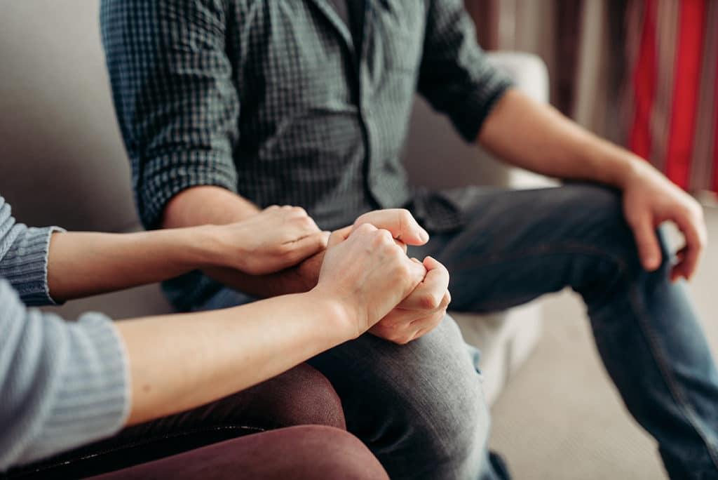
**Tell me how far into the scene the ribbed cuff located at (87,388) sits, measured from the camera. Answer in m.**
About 0.768 m.

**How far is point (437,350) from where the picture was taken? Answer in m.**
Depth: 1.072 m.

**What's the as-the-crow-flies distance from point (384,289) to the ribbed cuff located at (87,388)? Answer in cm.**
They're about 31.2 cm apart.

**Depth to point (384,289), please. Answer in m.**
Maybe 0.946 m.

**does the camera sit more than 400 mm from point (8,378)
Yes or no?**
yes

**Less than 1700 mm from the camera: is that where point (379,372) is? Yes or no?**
yes

